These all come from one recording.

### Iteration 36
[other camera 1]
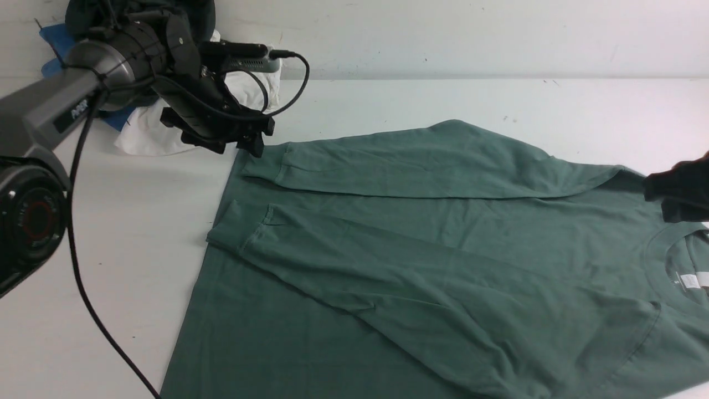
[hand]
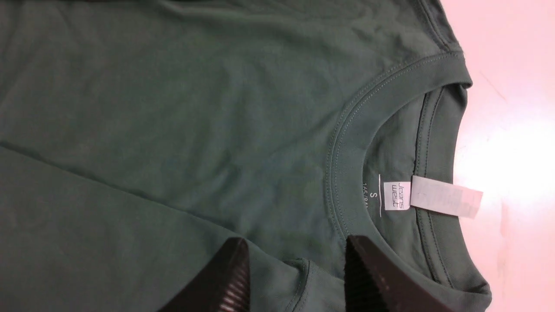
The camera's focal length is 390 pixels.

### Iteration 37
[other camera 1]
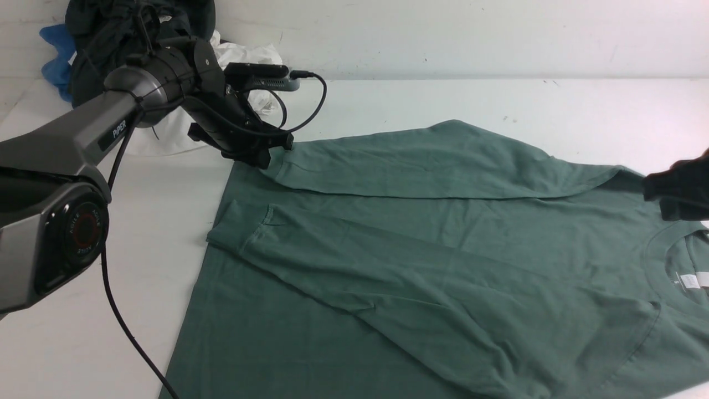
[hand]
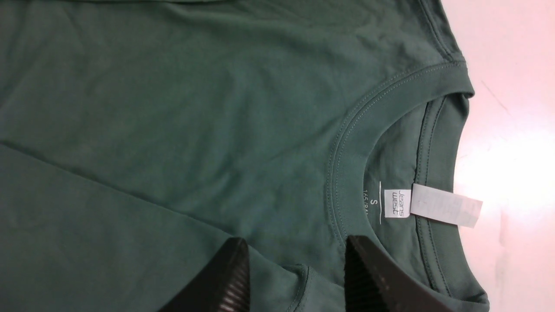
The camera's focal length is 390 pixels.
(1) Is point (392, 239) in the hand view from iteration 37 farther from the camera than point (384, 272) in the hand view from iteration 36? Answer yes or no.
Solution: Yes.
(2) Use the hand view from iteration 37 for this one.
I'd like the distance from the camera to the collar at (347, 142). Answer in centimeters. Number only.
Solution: 28.6
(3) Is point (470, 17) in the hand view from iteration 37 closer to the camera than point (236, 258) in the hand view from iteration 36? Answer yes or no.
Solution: No.
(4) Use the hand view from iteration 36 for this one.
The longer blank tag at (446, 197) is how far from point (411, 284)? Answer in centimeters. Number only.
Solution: 21.1
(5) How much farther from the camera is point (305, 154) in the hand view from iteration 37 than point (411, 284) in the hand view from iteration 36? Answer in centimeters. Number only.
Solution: 19.5
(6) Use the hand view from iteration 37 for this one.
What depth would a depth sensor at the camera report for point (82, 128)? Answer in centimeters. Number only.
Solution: 27.2
